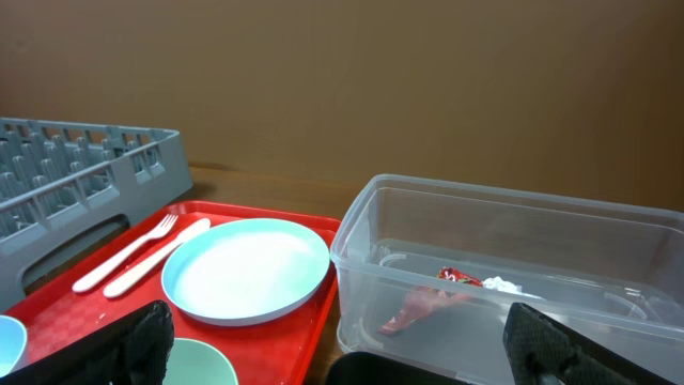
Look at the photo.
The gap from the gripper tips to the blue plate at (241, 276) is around 32.3 cm.
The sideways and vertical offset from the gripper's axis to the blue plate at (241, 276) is 11.2 cm left and 17.9 cm down.
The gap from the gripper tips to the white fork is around 40.3 cm.
